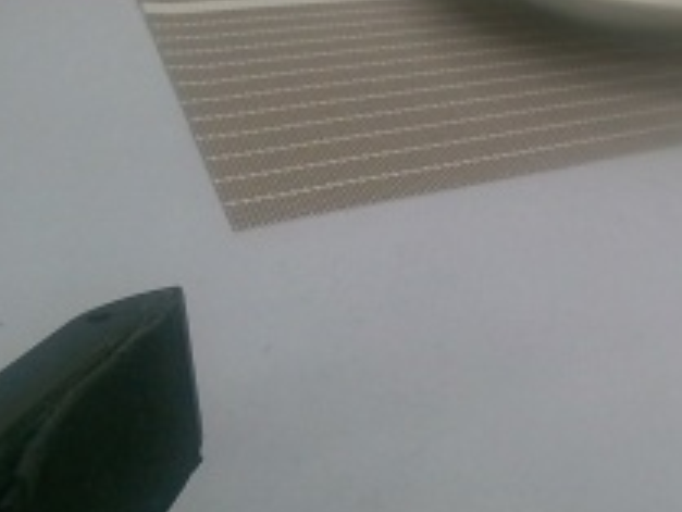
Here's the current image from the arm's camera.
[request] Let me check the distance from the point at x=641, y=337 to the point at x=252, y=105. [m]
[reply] 0.164 m
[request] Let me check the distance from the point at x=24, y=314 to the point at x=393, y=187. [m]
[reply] 0.112 m
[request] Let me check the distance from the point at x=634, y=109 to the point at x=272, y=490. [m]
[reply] 0.215 m
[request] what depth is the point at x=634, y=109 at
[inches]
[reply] 11.0 in
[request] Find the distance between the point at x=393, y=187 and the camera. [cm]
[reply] 23.7 cm
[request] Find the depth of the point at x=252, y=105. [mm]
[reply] 274 mm
